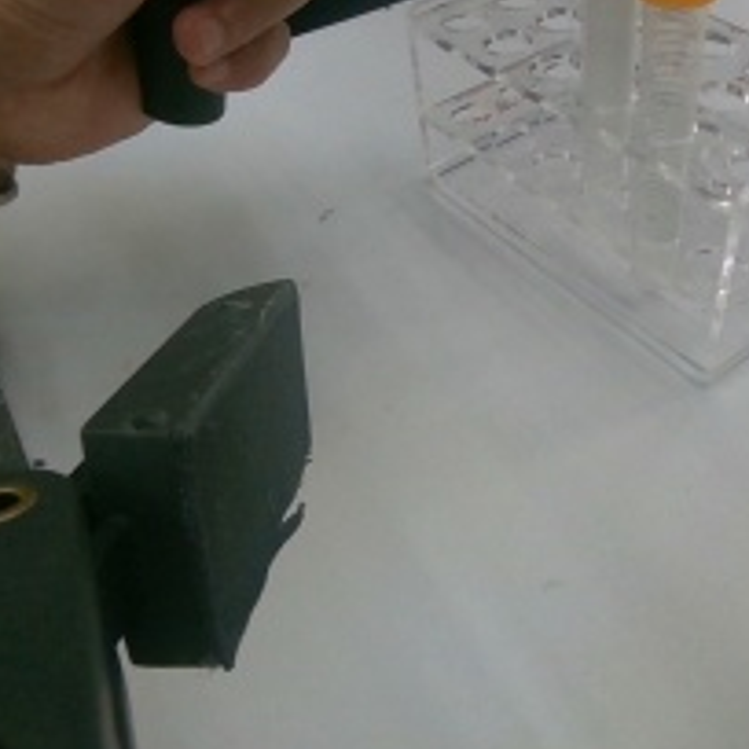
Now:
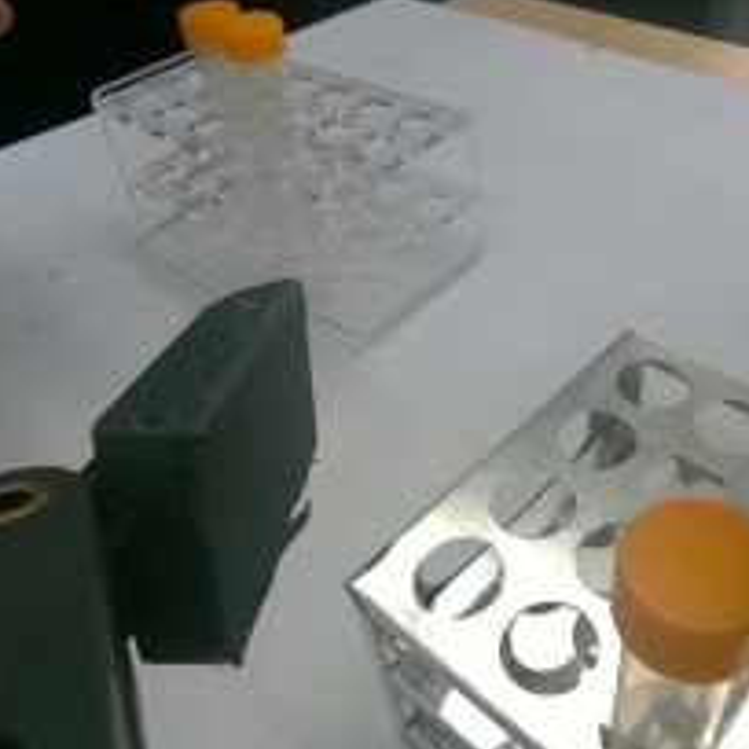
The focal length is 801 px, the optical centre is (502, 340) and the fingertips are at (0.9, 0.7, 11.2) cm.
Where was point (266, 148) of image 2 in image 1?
[640, 116]
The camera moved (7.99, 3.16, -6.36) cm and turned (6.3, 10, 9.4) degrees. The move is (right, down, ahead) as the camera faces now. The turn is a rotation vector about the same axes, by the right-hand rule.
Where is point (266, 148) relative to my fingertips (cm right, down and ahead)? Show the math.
Match in image 1: (640, 116)
Lens distortion: small
Without the rotation = (640, 116) rotated by (-6.3, -10, -9.4) degrees = (468, 203)
Parallax in x = 468 - 266 = 202 px
Pixels from centre = 468 - 502 = -34 px
Depth = (focal length * move right - pixels from centre * move ahead) / parallax = (801 * 7.99 - (-34) * (-6.36)) / 202 = (6399.99 - 216.24) / 202 = 6183.75 / 202 = 30.6 cm
Right of the camera = (x - centre x) * depth / focal length = (266 - 502) * 30.6 / 801 = -9.0 cm
Down from the camera = (y - centre y) * depth / focal length = (148 - 340) * 30.6 / 801 = -7.3 cm
From the fingertips = (right, down, depth) - fingertips = (-9.0, -7.3, 30.6) - (0.9, 0.7, 11.2) = (-9.9, -8.0, 19.4) cm
Between the fingers? no
